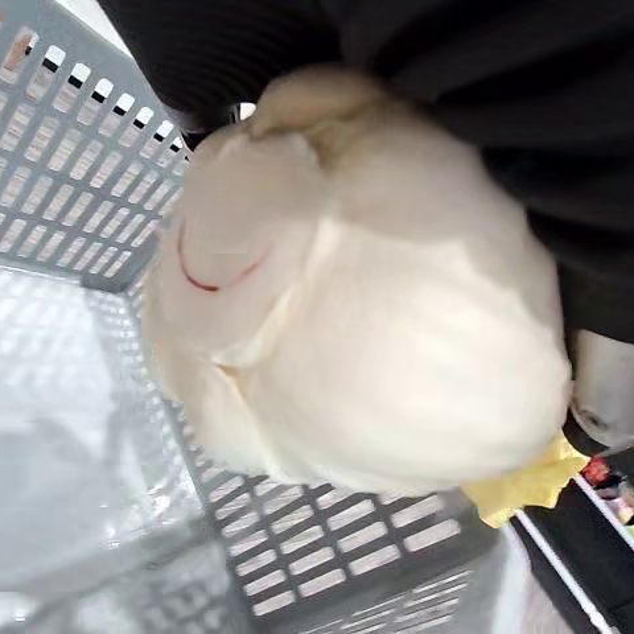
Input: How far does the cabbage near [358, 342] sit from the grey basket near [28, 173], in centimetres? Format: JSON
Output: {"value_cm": 27.2}
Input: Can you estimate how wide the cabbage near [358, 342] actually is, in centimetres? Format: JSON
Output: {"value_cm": 8.1}
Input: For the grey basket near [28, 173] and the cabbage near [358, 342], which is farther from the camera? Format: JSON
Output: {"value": "grey basket"}
